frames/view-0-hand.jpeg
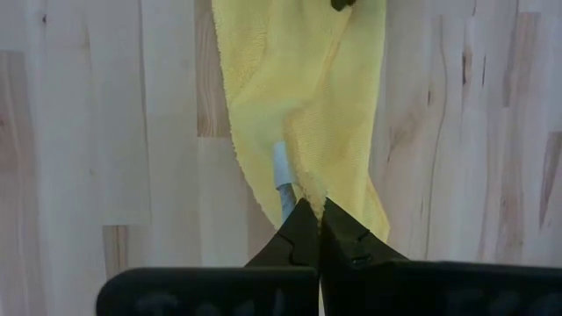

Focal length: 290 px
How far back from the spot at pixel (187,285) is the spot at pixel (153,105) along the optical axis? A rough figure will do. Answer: 215 mm
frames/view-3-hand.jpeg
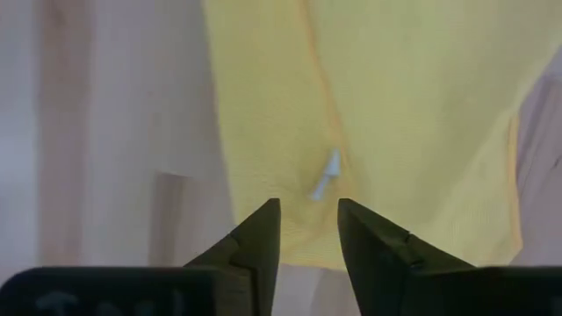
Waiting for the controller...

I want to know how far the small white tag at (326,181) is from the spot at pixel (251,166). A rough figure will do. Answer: 53 mm
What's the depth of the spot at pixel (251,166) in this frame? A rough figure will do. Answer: 201 mm
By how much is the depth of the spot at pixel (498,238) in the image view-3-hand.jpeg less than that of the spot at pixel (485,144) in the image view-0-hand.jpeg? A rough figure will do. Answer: 87 mm
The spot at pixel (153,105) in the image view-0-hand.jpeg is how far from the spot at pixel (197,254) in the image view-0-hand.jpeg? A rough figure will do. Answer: 143 mm
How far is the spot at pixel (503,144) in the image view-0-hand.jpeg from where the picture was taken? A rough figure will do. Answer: 289 mm
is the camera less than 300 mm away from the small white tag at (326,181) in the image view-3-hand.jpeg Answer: Yep
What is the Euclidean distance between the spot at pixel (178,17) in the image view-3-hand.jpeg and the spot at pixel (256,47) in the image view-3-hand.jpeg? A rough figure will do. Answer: 55 mm
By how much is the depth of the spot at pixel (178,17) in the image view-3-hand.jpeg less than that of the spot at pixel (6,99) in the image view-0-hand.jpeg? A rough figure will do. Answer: 53 mm
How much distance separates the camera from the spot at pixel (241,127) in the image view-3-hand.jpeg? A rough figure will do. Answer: 196 mm
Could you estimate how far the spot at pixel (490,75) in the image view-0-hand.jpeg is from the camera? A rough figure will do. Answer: 280 mm
